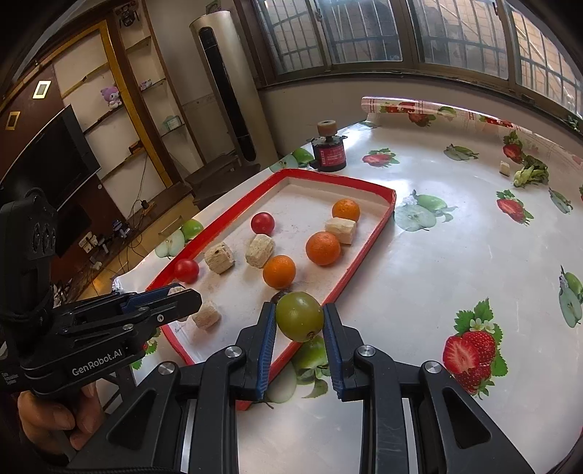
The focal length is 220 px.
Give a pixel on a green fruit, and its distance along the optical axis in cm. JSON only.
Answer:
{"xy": [300, 317], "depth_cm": 10.5}

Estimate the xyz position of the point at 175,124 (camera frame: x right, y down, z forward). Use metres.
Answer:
(-1.047, -1.083, 1.496)

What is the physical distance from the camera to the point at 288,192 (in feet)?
1.198

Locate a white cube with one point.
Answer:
(505,168)

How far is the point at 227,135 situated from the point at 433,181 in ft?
6.950

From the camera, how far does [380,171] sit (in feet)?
1.162

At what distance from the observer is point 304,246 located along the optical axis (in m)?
0.270

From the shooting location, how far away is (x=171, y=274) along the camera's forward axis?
271 millimetres

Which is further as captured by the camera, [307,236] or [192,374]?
[307,236]

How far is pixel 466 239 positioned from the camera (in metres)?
0.216

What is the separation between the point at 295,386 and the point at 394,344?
0.091 metres

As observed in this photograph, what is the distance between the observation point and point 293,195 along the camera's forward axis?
1.165ft

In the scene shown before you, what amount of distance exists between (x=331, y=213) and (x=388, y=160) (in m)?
0.191

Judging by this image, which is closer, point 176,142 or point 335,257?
point 335,257

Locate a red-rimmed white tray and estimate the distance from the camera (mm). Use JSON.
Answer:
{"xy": [382, 222], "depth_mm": 237}

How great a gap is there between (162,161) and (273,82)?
48.83 inches

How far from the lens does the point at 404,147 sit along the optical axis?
0.407 m

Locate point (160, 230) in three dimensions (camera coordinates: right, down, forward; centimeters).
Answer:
(-107.8, -15.9, 151.9)

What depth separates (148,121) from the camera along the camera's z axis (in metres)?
1.325

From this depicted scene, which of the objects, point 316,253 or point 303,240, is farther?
point 303,240
